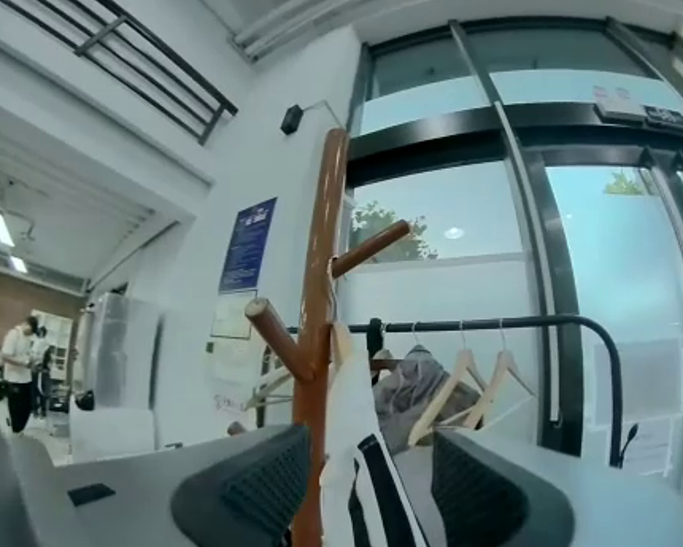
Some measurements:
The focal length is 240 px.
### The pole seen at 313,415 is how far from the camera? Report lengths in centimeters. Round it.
Looks like 19 centimeters.

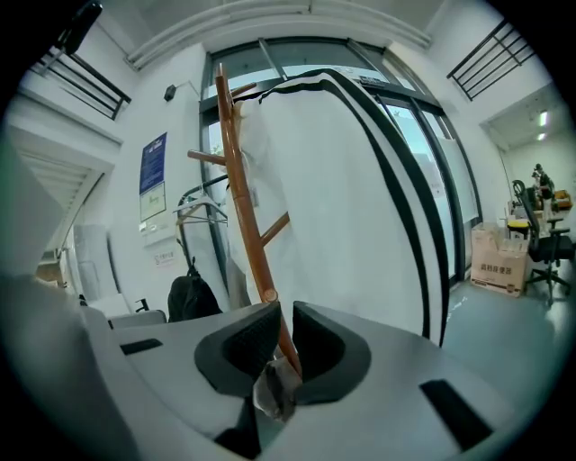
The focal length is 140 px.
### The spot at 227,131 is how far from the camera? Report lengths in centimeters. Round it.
Looks like 23 centimeters.

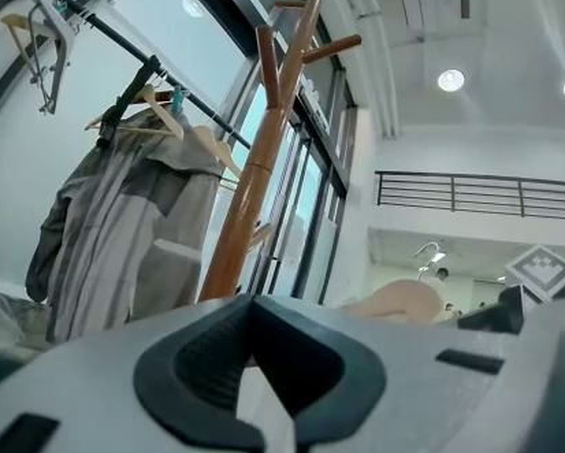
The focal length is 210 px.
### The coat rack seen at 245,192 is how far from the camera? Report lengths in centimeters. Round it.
Looks like 21 centimeters.

